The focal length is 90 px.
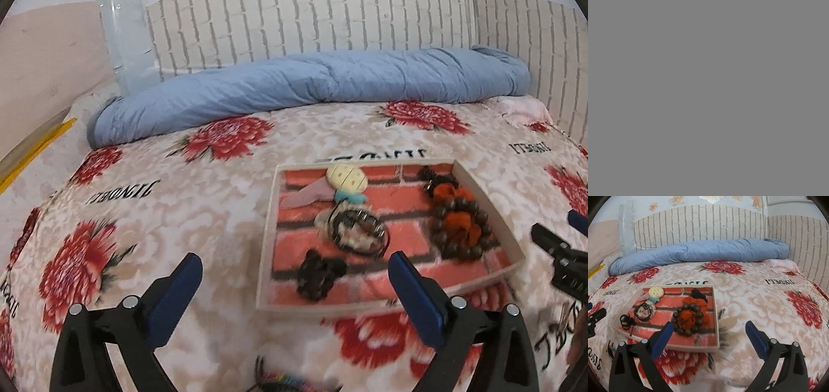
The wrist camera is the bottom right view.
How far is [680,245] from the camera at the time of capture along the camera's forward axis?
2.268ft

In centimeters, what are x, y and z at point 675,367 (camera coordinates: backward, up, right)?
(-14.3, -15.4, -7.1)

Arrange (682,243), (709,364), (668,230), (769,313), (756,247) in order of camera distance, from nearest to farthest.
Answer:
(709,364) → (769,313) → (756,247) → (682,243) → (668,230)

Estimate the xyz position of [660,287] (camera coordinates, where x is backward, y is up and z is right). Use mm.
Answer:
(-322, 27, -188)

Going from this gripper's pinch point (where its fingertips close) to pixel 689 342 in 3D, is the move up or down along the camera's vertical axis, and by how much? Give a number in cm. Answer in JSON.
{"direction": "down", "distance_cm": 7.5}

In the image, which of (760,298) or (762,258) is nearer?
(760,298)

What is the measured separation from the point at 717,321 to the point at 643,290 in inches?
14.02

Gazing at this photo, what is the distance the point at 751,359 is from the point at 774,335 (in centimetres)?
9.5

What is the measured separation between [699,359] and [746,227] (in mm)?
1319

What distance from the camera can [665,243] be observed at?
3.028ft

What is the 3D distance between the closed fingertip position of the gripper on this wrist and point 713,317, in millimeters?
133

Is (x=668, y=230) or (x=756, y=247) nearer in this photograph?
(x=756, y=247)

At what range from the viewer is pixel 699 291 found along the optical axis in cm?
34.7

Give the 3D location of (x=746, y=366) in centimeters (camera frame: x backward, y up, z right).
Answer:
(-14.2, -15.1, 8.0)

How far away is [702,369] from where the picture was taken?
0.474 ft

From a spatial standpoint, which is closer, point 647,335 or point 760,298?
point 647,335

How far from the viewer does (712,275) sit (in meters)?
0.470

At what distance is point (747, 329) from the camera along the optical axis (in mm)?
103

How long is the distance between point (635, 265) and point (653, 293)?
613mm

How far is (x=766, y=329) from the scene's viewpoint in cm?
20.7

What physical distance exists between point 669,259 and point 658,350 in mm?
721

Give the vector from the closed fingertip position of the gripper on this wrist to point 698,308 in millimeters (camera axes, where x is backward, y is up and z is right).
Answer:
(-104, 2, -27)

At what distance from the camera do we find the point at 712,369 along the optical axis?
144mm

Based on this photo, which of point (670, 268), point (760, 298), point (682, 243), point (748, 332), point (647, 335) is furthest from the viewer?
point (682, 243)

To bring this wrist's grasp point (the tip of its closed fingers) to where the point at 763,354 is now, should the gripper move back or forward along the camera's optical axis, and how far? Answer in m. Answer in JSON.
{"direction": "back", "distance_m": 0.070}

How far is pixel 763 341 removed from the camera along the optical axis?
68 mm

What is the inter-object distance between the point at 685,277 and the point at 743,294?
0.950ft
